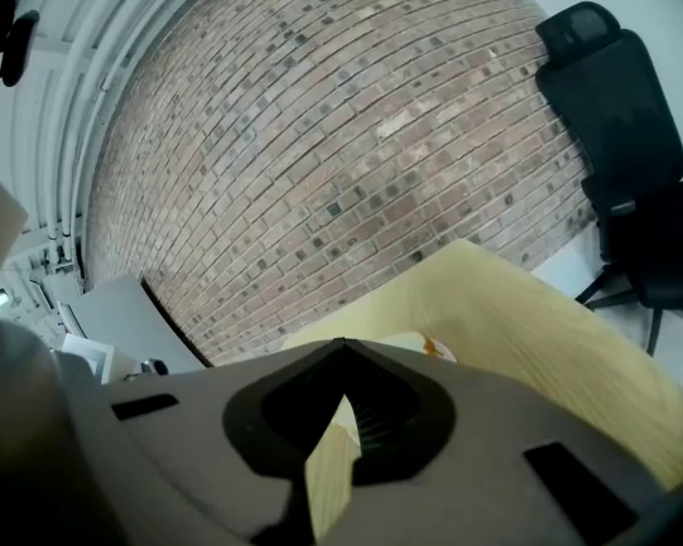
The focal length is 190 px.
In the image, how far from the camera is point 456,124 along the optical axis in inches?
17.82

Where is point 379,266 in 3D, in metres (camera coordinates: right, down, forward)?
(0.141, -0.022, 0.702)

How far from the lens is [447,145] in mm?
489

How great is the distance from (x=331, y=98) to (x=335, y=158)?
21.0 cm

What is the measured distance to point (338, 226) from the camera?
0.66m

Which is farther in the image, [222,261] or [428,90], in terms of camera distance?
[222,261]

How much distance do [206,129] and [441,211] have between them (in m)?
1.00

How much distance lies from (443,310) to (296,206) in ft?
1.92

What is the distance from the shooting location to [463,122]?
0.45 m

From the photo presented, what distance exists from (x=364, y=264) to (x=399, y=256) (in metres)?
0.13

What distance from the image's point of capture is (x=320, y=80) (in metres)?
0.46

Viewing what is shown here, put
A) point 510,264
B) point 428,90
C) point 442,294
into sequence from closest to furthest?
point 510,264 → point 442,294 → point 428,90

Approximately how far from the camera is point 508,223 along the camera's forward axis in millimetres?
551

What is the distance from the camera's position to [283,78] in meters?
0.47

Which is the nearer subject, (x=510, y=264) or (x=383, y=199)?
(x=510, y=264)

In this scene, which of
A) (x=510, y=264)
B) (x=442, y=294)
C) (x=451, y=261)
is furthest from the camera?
(x=451, y=261)

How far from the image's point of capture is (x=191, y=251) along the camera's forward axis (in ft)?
2.79

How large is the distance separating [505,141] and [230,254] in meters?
1.19

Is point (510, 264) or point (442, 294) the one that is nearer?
point (510, 264)

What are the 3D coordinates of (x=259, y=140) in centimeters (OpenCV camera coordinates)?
(-30.8, -48.2, 57.6)

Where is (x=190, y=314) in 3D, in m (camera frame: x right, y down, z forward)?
(-0.992, 0.295, 1.072)

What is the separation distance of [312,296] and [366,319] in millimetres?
419

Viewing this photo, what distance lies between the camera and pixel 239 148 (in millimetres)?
598
